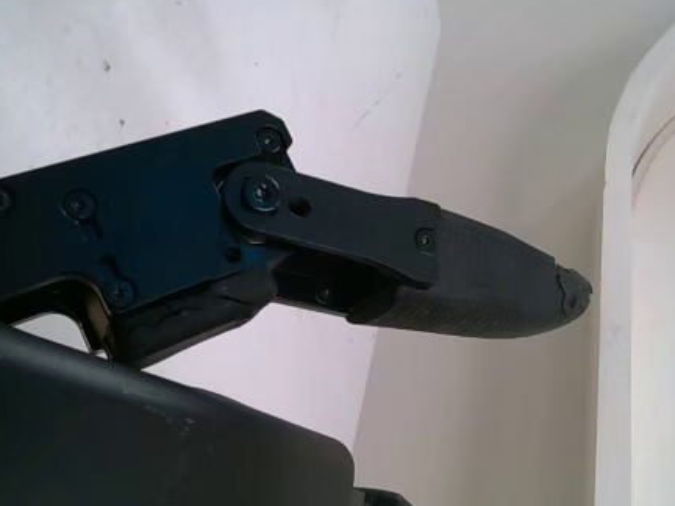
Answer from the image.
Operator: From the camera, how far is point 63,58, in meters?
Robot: Estimated at 0.25m.
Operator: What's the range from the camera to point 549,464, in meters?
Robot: Approximately 0.64m.
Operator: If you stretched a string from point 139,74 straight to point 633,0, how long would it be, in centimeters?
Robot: About 86cm, straight-line.
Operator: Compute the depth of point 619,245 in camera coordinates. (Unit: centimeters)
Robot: It's about 65cm away.
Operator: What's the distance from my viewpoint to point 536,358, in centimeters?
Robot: I'd say 69cm.
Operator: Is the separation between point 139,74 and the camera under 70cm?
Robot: yes
